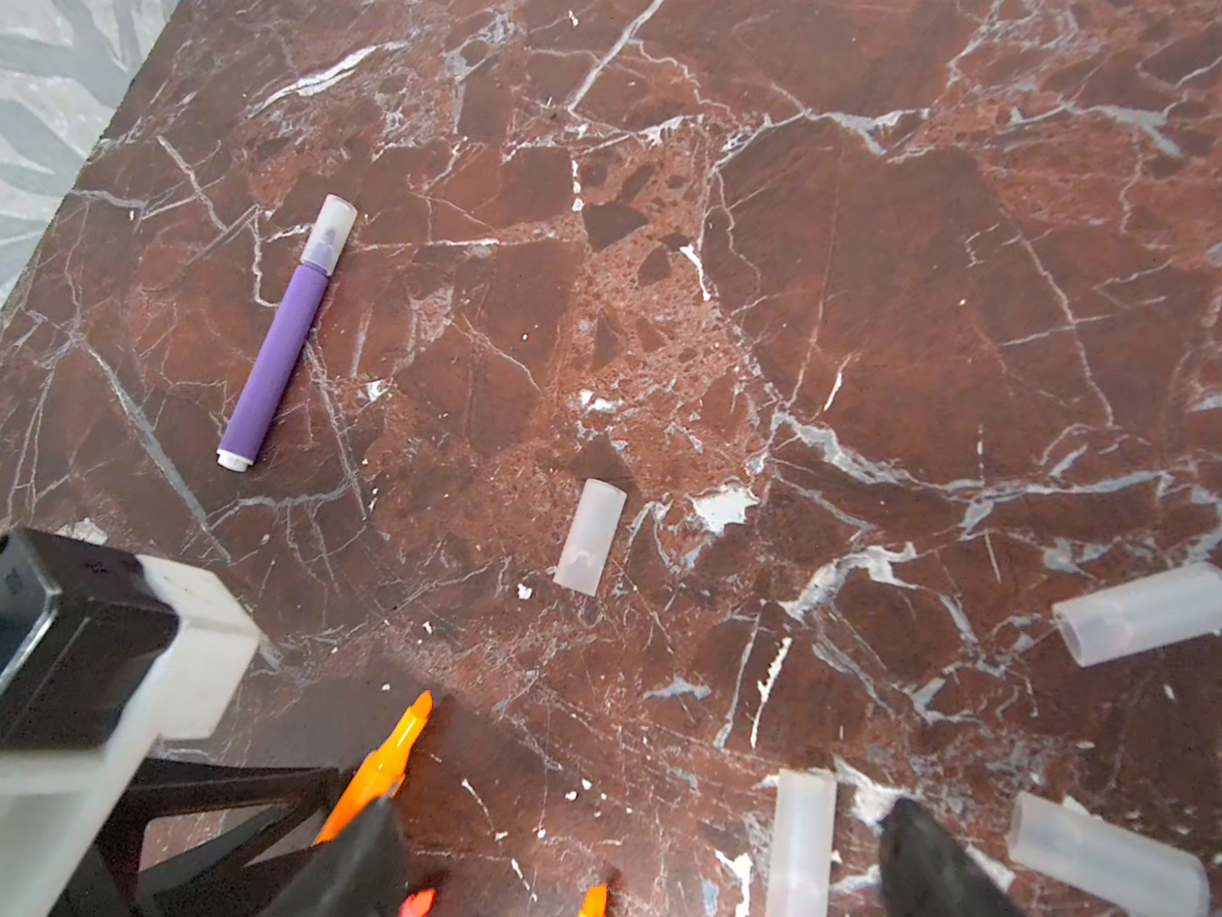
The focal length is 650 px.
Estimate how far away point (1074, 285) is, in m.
0.203
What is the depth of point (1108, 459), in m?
0.185
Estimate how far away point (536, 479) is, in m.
0.251
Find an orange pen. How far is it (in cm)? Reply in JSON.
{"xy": [381, 774], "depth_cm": 22.7}
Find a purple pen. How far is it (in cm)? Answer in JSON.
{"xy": [278, 358], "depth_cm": 31.3}
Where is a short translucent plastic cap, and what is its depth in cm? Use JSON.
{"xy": [1137, 616], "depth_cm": 16.1}
